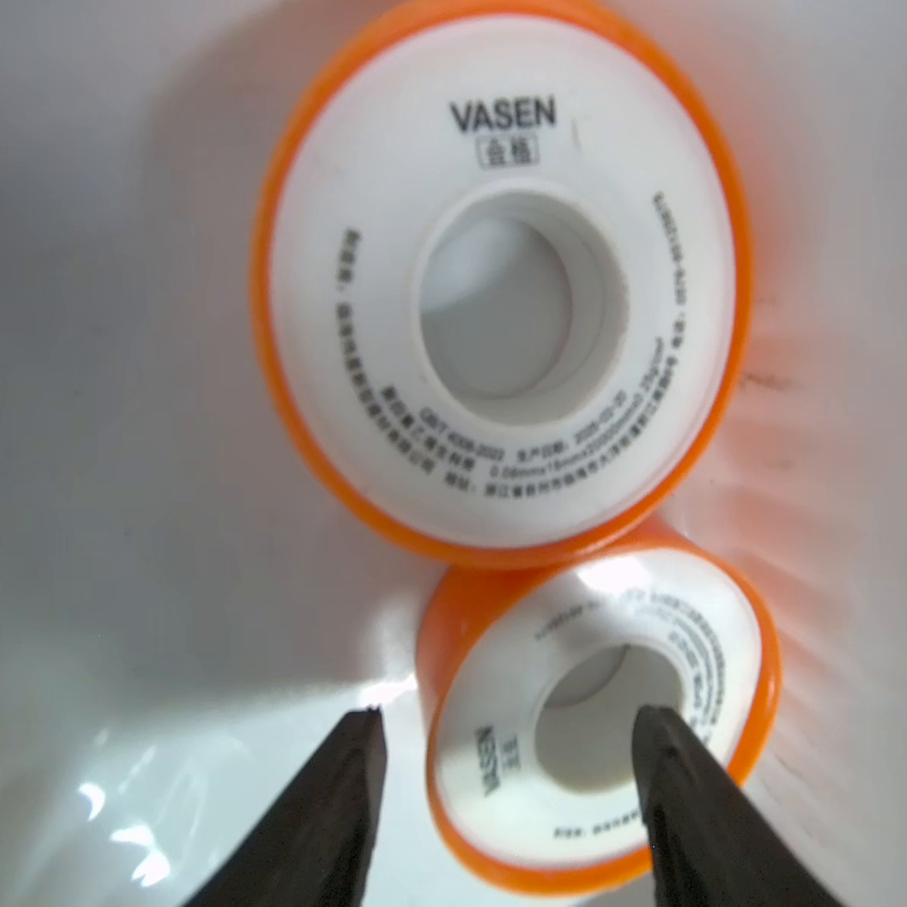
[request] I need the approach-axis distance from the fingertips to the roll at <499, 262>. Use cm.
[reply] 2.5 cm or so.
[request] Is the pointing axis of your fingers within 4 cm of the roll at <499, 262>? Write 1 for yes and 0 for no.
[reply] 0
